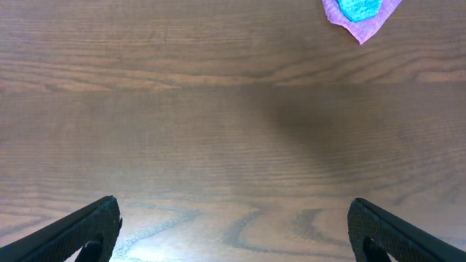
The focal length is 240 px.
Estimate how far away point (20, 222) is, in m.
0.30
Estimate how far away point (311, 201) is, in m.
0.31
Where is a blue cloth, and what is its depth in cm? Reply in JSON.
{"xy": [360, 10], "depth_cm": 38.2}
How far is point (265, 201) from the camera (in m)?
0.31
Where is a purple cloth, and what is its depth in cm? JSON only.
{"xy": [362, 29], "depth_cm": 37.9}
